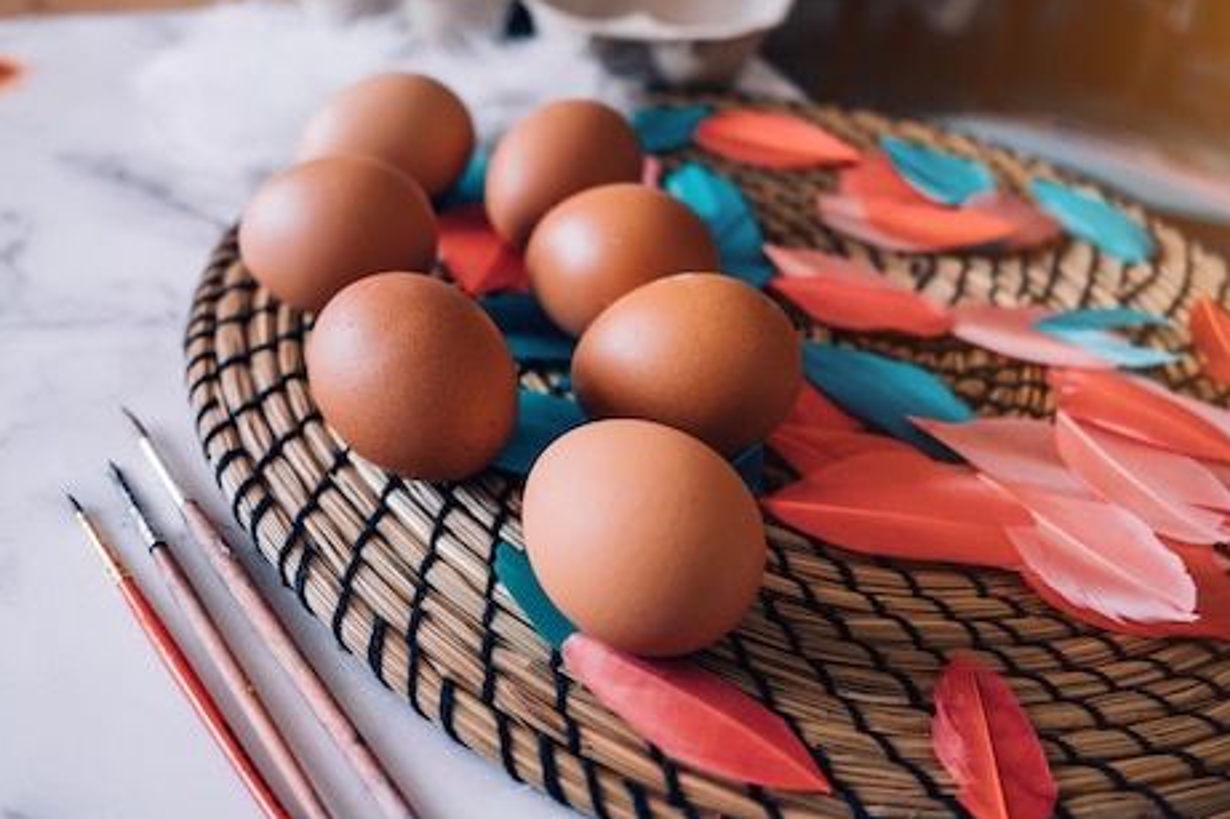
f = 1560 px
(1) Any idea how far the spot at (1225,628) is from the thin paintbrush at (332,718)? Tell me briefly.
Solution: Around 19.3 cm.
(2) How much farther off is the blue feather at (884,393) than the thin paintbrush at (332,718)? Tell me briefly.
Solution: Looks like 8.3 cm.
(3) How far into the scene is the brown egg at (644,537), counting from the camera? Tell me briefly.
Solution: Estimated at 30.0 cm.
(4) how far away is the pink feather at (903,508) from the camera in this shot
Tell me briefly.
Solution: Estimated at 35.9 cm.
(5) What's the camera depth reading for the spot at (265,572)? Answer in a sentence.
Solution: It's roughly 35.0 cm from the lens.
